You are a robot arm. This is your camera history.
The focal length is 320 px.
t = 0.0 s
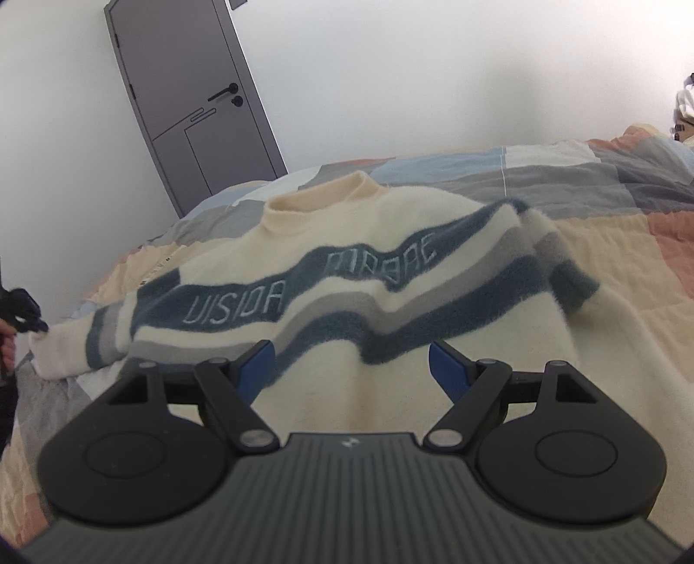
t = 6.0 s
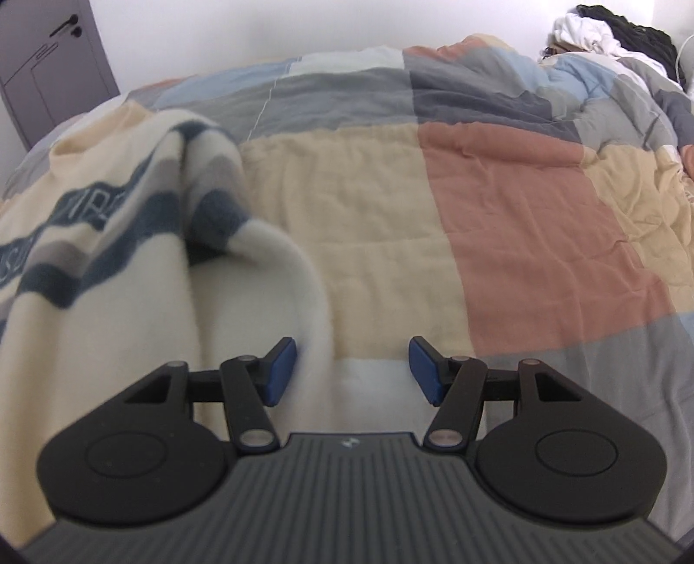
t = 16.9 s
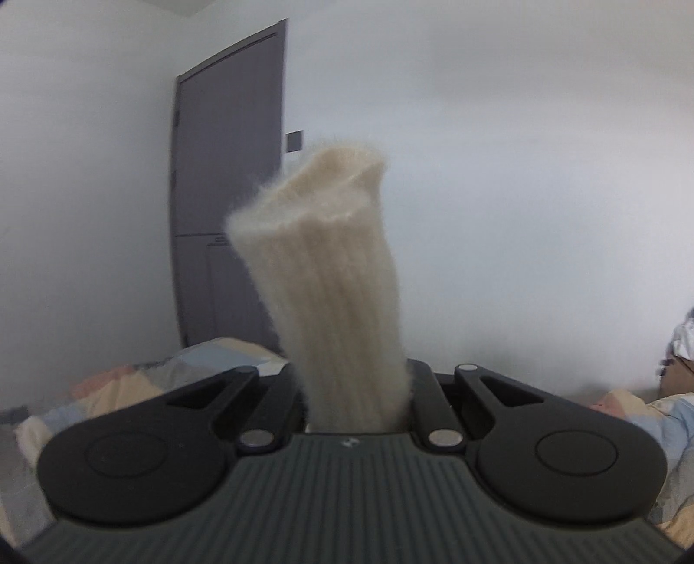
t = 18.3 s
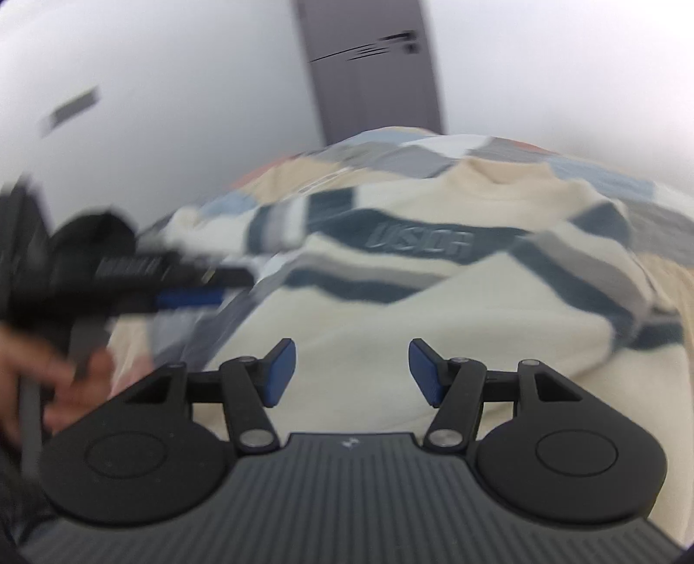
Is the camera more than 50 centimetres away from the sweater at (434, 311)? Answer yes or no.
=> No
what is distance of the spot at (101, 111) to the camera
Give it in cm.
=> ~107.2 centimetres
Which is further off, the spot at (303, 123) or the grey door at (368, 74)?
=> The spot at (303, 123)
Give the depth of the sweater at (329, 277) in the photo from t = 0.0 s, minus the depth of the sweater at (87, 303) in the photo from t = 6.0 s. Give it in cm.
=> 11.5 centimetres
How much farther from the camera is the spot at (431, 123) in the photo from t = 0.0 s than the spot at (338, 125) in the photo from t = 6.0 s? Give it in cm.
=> 68.8 centimetres
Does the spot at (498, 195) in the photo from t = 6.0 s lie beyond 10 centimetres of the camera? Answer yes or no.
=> Yes
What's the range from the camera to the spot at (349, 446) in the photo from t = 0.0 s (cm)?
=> ~5.5 centimetres
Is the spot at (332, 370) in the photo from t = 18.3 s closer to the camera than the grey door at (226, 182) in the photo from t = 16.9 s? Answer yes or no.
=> Yes
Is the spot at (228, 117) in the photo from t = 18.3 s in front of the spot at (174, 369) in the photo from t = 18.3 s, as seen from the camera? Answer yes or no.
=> No
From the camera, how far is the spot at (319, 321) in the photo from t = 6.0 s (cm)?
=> ~17.2 centimetres
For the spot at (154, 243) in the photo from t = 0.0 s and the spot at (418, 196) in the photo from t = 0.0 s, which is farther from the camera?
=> The spot at (154, 243) in the photo from t = 0.0 s
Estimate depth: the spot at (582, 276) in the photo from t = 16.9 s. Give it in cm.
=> ~84.9 centimetres
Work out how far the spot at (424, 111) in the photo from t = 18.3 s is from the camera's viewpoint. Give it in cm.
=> ~131.3 centimetres
